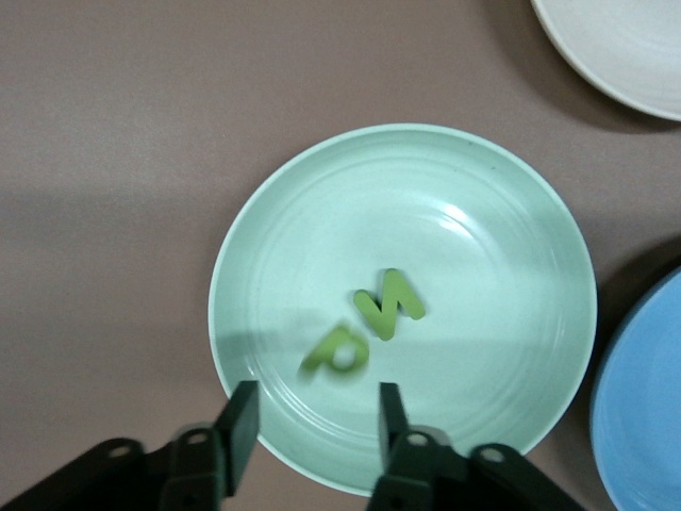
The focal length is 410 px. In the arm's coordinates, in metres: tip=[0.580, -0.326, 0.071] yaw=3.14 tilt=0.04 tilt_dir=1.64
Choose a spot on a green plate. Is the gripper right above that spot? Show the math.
Green plate: at (431, 202)
Spot straight below the gripper: (325, 354)
Error right in the image: about 0.059 m
Error up in the image: about 0.084 m
Image right, in the arm's axes = (cos(yaw), sin(yaw)) = (cos(3.14), sin(3.14)) = (-1.000, 0.002)
Image up, in the arm's axes = (-sin(yaw), cos(yaw)) = (-0.002, -1.000)
Move = error right * image right + error up * image up = 0.059 * (-1.000, 0.002) + 0.084 * (-0.002, -1.000) = (-0.059, -0.084) m
Target = tip + move = (0.580, -0.326) + (-0.059, -0.084) = (0.521, -0.410) m
Length of the move = sqrt((-0.059)^2 + (-0.084)^2) = 0.103 m
Lined up (within 0.02 m)? 0.103 >= 0.02, so no
